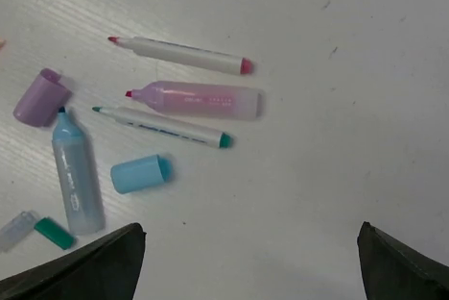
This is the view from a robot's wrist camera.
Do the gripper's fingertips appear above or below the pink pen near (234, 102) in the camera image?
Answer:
below
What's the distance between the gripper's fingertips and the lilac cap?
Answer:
9.1 inches
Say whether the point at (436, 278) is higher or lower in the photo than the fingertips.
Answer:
lower
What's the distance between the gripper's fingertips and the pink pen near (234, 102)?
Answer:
6.7 inches
